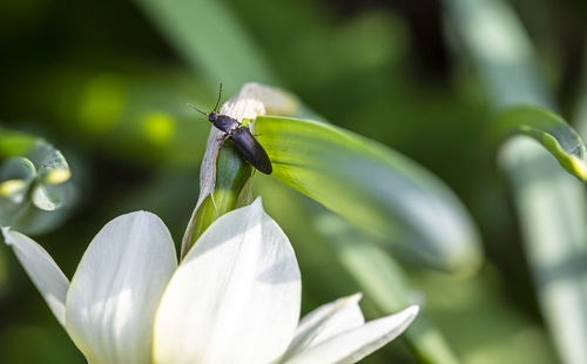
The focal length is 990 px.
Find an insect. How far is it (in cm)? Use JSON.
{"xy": [240, 137], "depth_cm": 15.7}
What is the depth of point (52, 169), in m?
0.172
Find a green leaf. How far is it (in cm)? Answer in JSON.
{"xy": [372, 189], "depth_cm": 16.5}
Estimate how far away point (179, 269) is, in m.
0.145
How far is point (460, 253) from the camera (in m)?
0.160
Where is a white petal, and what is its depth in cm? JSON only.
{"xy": [326, 323], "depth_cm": 15.9}
